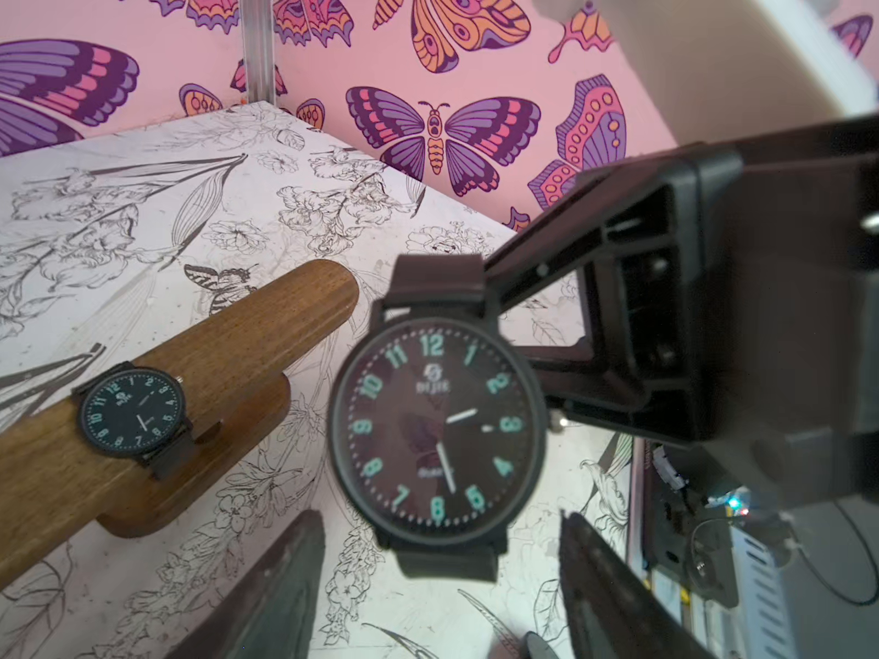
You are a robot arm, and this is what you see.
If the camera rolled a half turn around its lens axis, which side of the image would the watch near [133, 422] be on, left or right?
right
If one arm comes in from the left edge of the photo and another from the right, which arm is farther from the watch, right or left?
right
